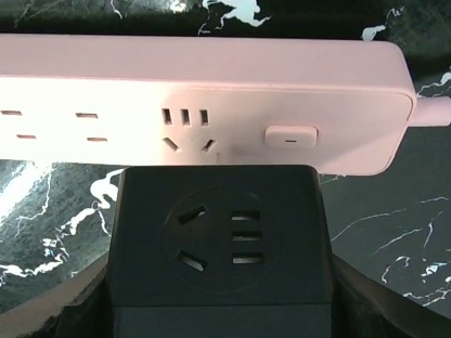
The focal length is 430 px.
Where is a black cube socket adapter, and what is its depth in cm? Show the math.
Location: (219, 269)
Opposite edges: (108, 289), (332, 289)
Span in the image = 332 - 108 = 224 px
Actual span ≈ 5.4 cm
Depth = focal length × actual span / span in the image = 430 × 5.4 / 224 = 10.4 cm
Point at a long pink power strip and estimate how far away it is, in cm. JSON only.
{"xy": [325, 105], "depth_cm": 13.8}
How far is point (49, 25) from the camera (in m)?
0.163
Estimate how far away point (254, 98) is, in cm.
13.7
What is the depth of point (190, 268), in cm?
10.5
